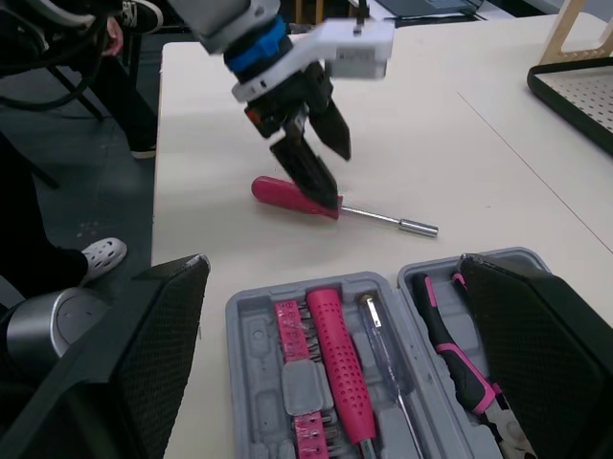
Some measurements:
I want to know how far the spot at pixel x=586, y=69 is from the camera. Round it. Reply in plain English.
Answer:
It's about 0.51 meters away.
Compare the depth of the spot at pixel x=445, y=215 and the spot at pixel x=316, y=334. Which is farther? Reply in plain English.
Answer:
The spot at pixel x=445, y=215 is further away.
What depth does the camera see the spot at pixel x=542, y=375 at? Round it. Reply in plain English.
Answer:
That's 0.07 meters.
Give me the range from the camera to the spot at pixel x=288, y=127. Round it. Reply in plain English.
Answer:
Around 0.26 meters.
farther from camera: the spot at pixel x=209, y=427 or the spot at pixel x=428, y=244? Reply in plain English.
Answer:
The spot at pixel x=428, y=244.
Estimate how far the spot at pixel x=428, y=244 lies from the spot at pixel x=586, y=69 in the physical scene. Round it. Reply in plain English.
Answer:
Roughly 0.41 meters.
